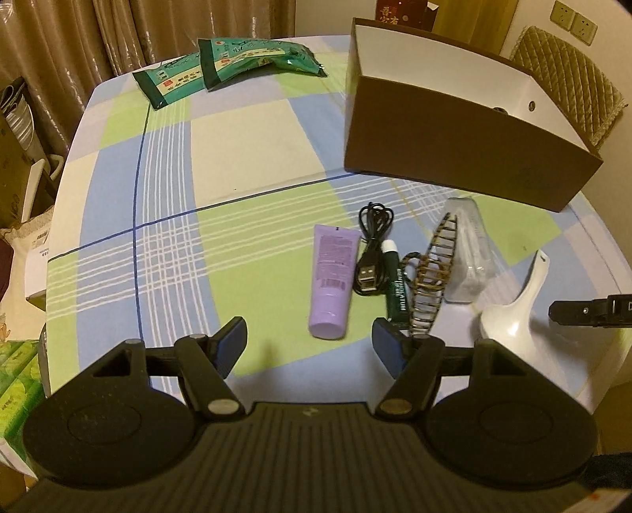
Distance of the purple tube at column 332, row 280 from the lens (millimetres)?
~222mm
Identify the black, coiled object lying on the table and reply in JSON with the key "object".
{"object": "USB cable"}
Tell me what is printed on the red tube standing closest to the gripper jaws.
The tube near the jaws is purple, not red, and the print on it is too small to read clearly.
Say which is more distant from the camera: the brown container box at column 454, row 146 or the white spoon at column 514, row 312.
the brown container box
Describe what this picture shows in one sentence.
A black two-jawed gripper faces a table with a checked cloth, on which lie small items such as a tube, a cable, a hair clip and a spoon, with green packets and an open box farther back.
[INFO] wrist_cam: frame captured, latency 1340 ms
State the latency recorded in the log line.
The recorded latency is 1340 ms.
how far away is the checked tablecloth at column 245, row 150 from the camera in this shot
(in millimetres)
~332mm
